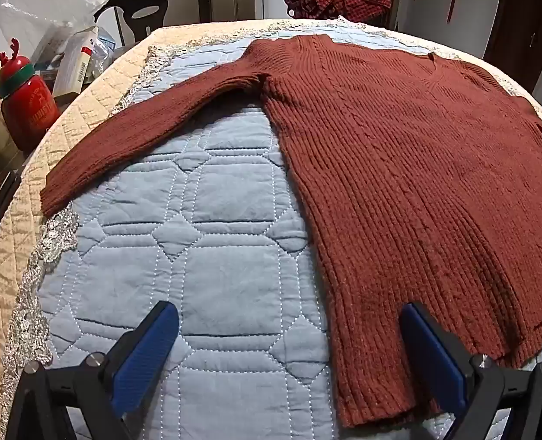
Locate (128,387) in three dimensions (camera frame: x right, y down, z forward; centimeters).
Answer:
(-4.7, 5.3, 6.3)

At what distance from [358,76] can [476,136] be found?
13.3 cm

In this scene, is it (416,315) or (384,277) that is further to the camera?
(384,277)

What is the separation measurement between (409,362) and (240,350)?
0.231ft

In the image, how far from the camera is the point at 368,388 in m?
0.080

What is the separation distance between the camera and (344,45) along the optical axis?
1.004 ft

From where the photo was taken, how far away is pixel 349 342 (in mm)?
92

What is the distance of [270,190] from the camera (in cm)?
15.3

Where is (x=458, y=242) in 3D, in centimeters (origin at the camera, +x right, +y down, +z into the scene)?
(10.0, 1.1, 11.6)

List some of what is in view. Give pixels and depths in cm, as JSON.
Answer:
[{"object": "sweater", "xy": [400, 171], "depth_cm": 15.0}, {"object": "bare quilt", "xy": [188, 231], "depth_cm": 13.8}]

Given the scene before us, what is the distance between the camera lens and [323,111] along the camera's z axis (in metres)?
0.188

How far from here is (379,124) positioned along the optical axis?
0.180 m

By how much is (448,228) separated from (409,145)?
0.236 feet

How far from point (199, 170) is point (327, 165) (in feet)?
0.265

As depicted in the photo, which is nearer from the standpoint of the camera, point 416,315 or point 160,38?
point 416,315

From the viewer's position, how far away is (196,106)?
7.31 inches

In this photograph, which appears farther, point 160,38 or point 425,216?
point 160,38

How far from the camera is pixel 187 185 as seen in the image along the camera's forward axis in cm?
15.7
